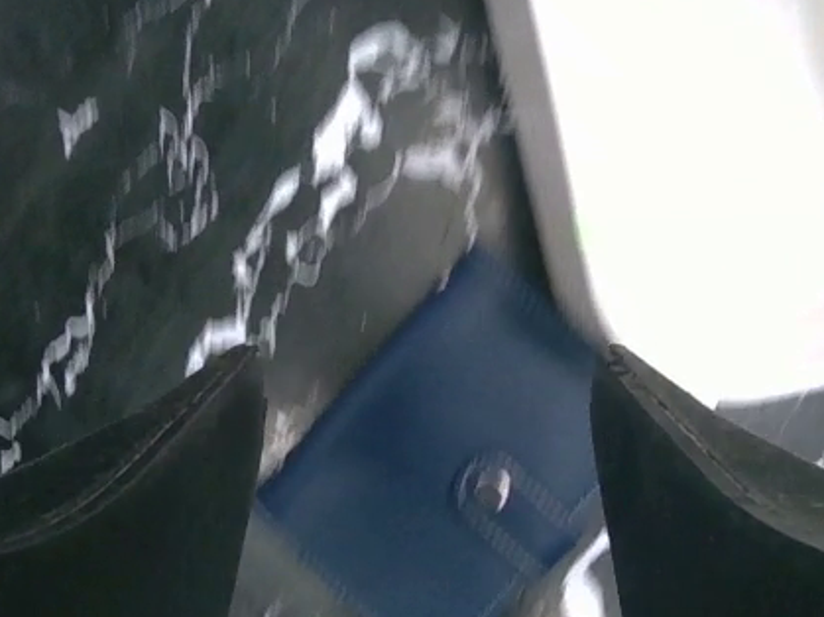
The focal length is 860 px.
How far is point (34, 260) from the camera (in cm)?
26.6
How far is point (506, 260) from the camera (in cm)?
26.6
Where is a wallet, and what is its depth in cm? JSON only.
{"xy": [425, 500], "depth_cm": 24.7}
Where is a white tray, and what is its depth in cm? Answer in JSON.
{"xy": [773, 103], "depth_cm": 26.9}
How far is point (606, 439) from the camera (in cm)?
13.5
